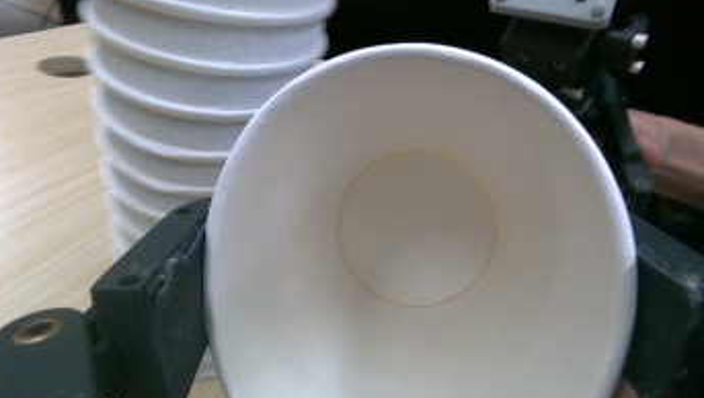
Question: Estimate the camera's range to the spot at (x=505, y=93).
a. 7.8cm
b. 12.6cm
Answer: a

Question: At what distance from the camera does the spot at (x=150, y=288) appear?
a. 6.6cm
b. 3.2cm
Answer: a

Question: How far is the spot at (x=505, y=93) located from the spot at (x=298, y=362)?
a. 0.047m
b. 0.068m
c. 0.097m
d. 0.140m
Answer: b

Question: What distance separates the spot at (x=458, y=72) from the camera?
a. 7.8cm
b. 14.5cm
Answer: a

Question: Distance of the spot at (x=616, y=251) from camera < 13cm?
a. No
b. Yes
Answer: b

